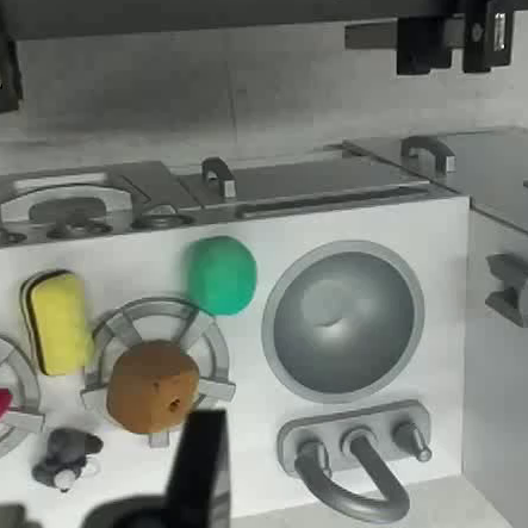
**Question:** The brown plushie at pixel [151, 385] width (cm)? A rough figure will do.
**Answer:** Just about 8 centimeters.

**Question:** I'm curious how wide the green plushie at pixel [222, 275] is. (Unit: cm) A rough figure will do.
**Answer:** It's about 6 centimeters across.

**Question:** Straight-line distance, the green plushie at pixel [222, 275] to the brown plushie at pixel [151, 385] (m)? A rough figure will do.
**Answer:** Roughly 0.11 meters.

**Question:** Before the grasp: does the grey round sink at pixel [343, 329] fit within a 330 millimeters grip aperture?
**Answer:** Yes.

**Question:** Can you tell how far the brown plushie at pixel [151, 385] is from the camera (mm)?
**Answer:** About 752 millimeters.

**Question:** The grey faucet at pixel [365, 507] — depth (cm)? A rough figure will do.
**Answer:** Around 80 centimeters.

